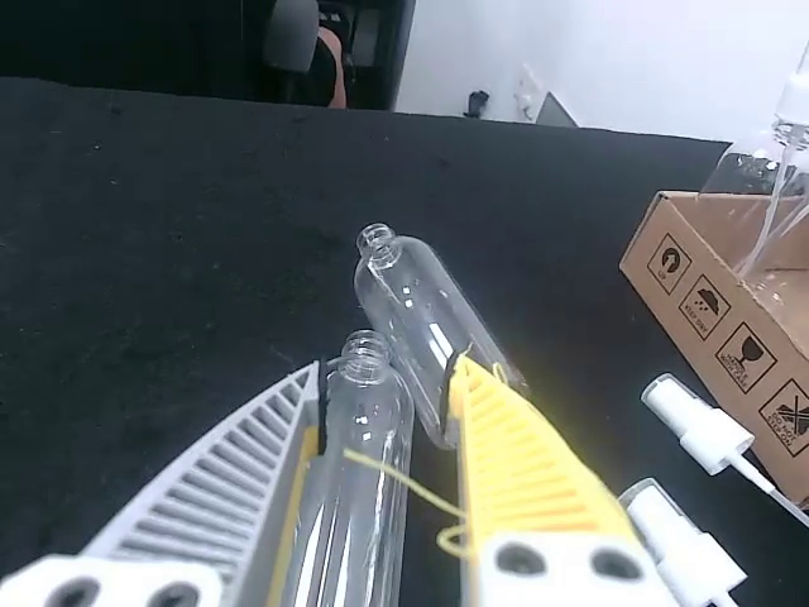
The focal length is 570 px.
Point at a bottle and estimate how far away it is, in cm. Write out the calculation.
Location: (408, 296)
Opposite edges: (392, 349), (464, 298)
Size in the image = sqrt((464 - 392)^2 + (349 - 298)^2) = 88 px
Physical size: about 3.6 cm
Distance from the camera = focal length * physical size / size in the image = 570 * 3.6 / 88 = 23.3 cm
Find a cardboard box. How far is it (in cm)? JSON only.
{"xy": [746, 348], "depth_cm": 25.4}
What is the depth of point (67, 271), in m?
0.264
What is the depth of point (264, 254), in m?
0.294
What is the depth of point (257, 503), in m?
0.088
